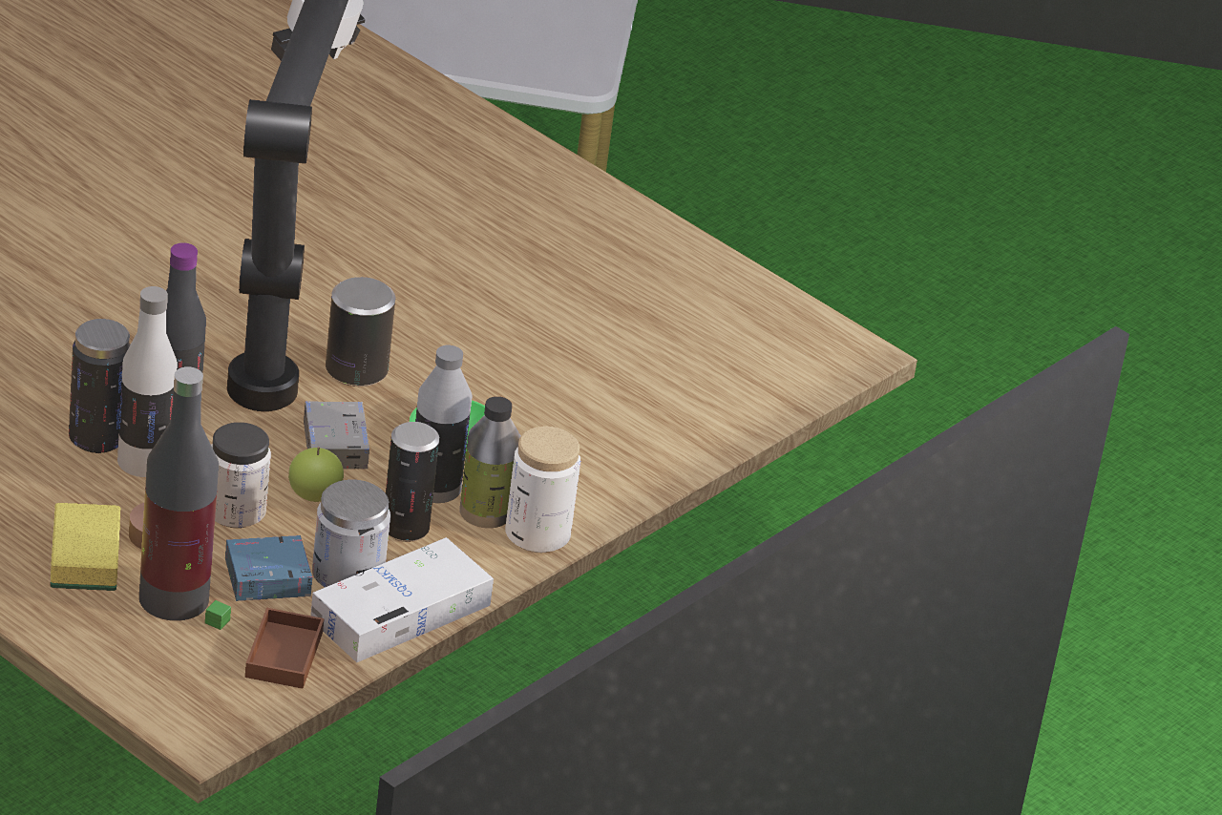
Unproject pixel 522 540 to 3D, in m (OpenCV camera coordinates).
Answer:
(-0.098, 0.148, 4.768)

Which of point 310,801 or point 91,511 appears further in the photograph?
point 310,801

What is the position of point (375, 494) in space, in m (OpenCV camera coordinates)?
(-0.256, 0.095, 4.657)

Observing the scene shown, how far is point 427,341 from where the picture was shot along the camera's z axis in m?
5.079

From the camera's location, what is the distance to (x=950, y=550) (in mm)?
4843

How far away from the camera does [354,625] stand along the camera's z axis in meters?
4.581

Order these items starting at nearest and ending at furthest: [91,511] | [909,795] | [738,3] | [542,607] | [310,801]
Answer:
[91,511]
[909,795]
[310,801]
[542,607]
[738,3]

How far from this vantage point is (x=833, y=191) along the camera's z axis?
6.743m

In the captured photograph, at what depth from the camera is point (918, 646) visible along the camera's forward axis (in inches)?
193.02

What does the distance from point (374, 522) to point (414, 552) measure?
8.2 centimetres

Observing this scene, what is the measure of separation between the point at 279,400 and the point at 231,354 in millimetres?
122

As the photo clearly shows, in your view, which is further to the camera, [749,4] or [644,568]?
[749,4]

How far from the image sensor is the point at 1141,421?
6.337 metres

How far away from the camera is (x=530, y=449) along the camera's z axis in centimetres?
471.6

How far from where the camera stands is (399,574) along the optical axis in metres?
4.659

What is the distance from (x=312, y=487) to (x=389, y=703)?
91.3 centimetres

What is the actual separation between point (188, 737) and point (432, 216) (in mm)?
1033
